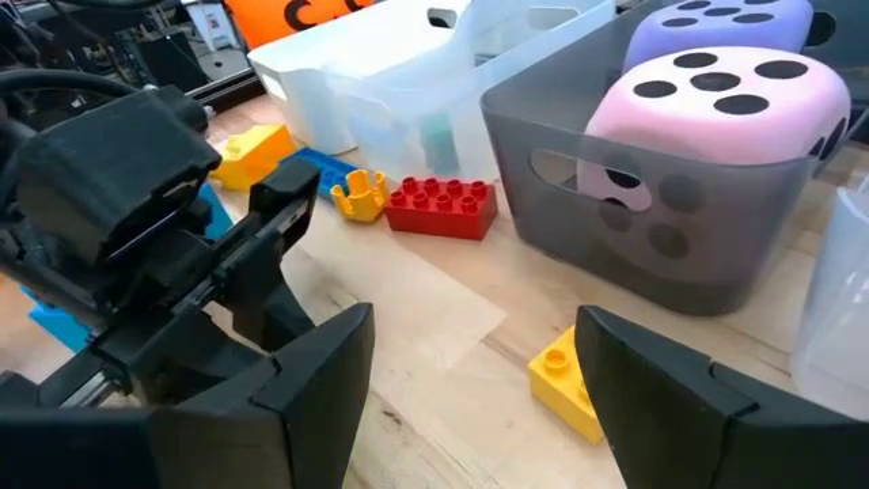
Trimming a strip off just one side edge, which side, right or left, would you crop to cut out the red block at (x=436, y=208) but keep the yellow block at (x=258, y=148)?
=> right
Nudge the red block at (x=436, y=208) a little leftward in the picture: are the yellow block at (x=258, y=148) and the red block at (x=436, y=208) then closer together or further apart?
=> closer together
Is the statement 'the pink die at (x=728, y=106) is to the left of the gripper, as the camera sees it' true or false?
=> false
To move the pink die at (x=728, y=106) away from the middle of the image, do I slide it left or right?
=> right
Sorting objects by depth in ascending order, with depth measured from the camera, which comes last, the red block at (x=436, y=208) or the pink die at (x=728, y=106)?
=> the red block
